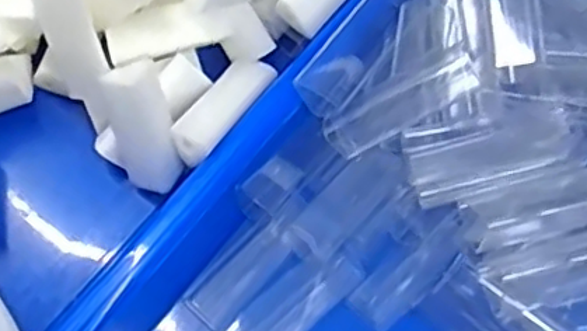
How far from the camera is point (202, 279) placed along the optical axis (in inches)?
11.09

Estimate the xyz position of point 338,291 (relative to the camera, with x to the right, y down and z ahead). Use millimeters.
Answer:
(16, 45, 284)

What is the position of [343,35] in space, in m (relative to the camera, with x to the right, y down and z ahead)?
(0.018, -0.047, 0.284)

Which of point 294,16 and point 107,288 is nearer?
point 107,288

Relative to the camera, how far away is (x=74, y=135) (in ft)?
0.971

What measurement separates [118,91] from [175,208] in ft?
0.143

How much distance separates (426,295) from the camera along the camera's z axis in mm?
281

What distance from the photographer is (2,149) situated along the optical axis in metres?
0.293

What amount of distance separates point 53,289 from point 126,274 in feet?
0.121

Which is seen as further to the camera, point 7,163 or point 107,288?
point 7,163

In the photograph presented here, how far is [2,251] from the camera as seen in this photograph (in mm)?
289

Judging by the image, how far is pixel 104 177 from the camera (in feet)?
0.966

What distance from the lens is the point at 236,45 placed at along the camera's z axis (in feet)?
0.977

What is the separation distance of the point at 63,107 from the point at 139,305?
86 mm

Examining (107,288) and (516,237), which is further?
(516,237)

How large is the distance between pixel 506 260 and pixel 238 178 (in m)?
0.099

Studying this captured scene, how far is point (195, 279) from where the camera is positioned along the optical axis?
0.922 feet

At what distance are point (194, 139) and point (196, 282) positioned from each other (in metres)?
0.052

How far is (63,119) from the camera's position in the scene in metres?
0.296

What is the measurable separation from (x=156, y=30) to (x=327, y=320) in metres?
0.122

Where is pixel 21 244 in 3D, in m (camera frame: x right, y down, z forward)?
(-0.102, 0.030, 0.287)
